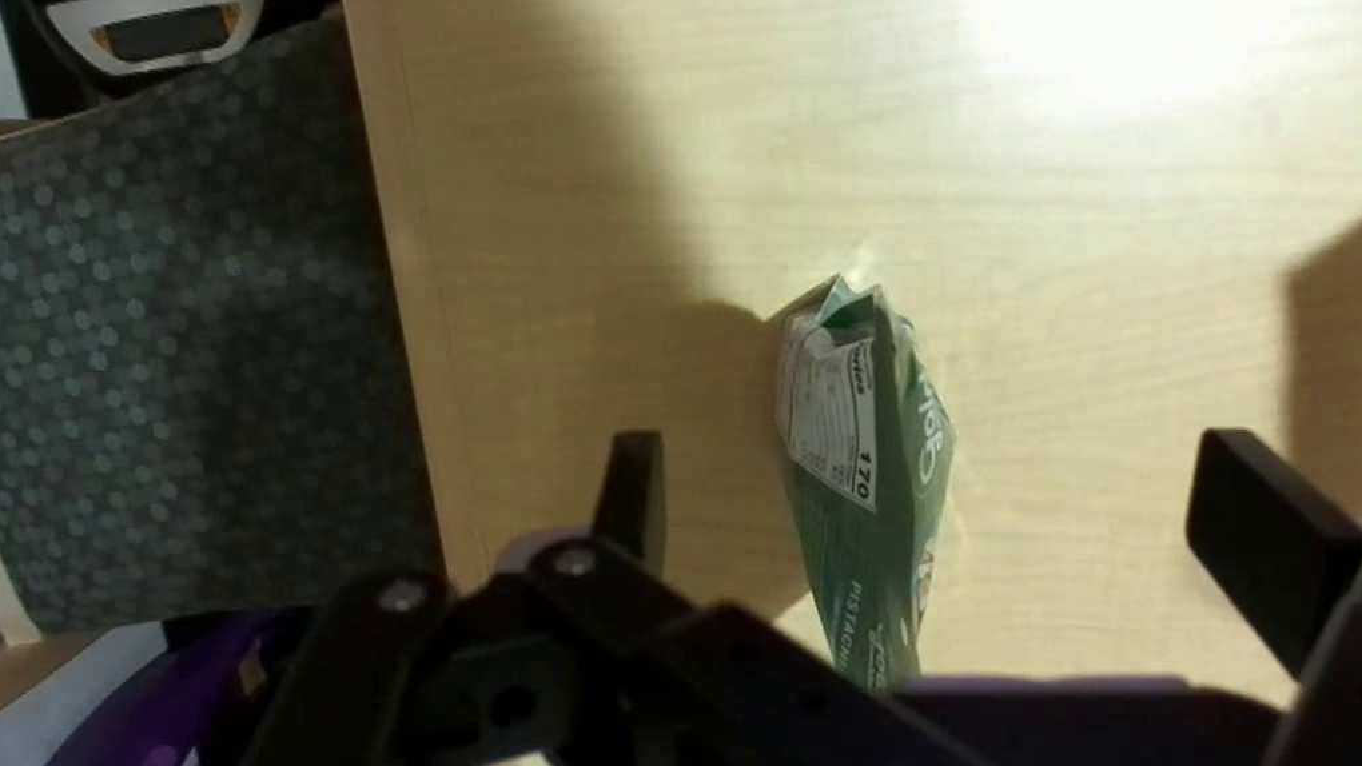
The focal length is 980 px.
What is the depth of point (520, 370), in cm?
40.1
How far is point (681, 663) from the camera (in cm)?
9.0
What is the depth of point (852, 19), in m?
0.36
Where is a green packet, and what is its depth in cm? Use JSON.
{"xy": [860, 414], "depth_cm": 26.3}
